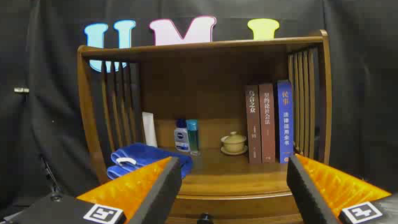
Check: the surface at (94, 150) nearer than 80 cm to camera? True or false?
True
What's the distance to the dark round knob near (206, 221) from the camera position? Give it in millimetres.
492 mm
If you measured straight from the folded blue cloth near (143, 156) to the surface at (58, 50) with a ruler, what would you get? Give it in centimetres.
101.0 cm
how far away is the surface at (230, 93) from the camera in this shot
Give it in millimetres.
788 mm
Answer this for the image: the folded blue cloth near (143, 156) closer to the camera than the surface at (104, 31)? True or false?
True
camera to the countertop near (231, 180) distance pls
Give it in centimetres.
57.8 cm
